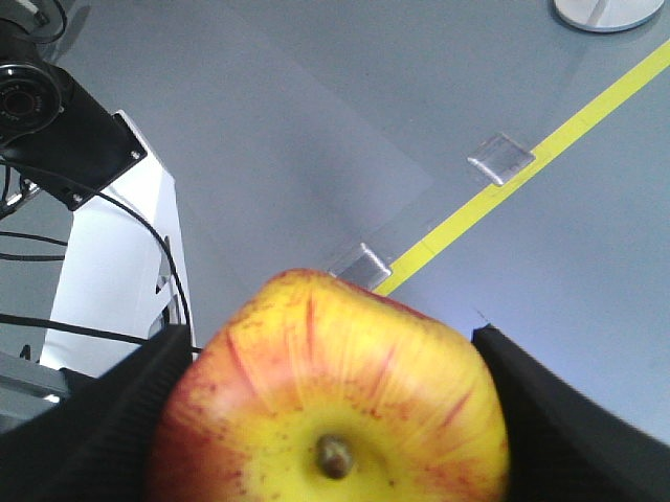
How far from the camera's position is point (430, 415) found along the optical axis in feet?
0.294

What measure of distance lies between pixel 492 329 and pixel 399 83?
1.447 metres

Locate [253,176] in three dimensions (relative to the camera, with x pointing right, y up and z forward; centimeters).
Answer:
(-22.4, 16.2, 145.2)

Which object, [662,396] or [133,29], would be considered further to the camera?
[133,29]

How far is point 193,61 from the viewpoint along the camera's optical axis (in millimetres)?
1793

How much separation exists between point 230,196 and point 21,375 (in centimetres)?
112.2

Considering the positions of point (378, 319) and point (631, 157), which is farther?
point (631, 157)

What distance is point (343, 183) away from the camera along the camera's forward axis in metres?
1.356

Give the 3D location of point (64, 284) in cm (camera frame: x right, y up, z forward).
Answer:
(-25.8, -4.9, 49.9)

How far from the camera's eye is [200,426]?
8.8 centimetres

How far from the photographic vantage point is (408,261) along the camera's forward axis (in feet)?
3.918

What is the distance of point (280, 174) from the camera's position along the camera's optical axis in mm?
1431

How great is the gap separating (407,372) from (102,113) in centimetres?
52.9

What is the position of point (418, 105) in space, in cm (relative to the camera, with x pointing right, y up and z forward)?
(23.2, 35.3, 142.1)

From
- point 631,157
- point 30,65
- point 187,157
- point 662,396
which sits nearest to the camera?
point 30,65

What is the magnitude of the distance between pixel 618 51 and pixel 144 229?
131.2 centimetres

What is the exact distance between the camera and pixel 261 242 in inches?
52.46

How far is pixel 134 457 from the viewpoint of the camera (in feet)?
0.274

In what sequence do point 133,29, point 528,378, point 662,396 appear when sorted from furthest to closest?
point 133,29
point 662,396
point 528,378

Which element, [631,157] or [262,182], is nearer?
[631,157]

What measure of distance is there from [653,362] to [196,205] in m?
1.142

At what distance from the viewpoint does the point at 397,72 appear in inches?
59.21

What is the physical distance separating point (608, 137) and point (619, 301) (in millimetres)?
412
